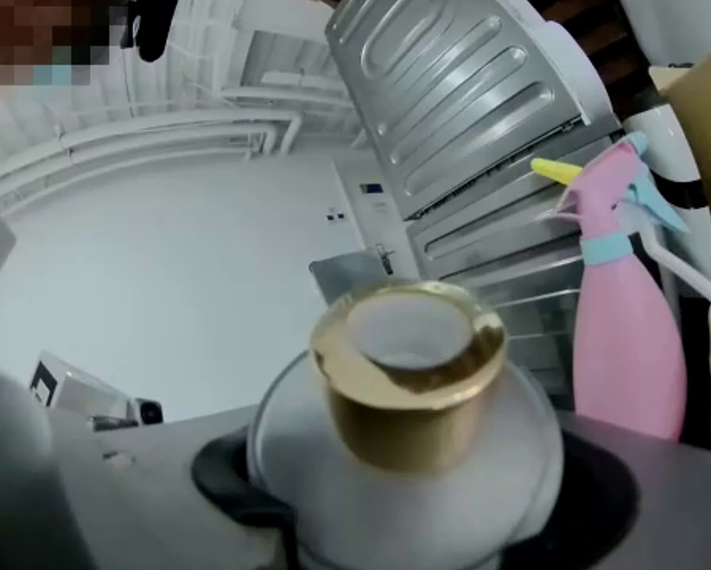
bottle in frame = yes
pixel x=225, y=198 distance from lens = 183.9 centimeters
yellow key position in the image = yellow key not visible
